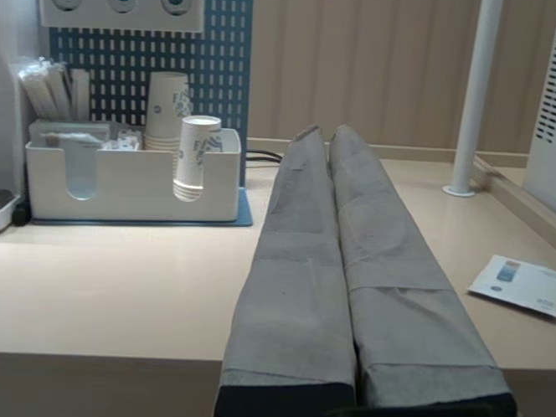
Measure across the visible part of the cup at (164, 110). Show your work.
True size: about 6.3 cm
Opposite edges: (146, 108), (191, 113)
Apparent size = sqrt((191 - 146)^2 + (113 - 108)^2) = 45 px
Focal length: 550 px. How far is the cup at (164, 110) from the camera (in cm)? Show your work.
Distance from the camera = focal length * true size / apparent size = 550 * 6.3 / 45 = 77.0 cm
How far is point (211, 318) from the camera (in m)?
0.55
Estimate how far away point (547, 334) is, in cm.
56.1
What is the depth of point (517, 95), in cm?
114.5
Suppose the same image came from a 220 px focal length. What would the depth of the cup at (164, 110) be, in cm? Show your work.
Distance from the camera = focal length * true size / apparent size = 220 * 6.3 / 45 = 30.8 cm
